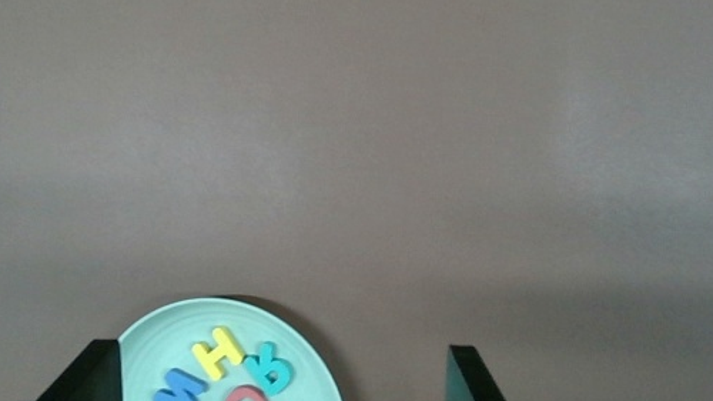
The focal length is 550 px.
(1) To pick up the teal letter near [268, 366], how wide is it across? Reply in plain English.
Solution: To fit around the teal letter near [268, 366], the fingers should spread 2.8 cm.
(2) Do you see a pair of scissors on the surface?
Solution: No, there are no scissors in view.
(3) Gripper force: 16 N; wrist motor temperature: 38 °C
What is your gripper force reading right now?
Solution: 16 N.
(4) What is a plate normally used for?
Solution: Serving or holding food.
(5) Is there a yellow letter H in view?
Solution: Yes, there is.
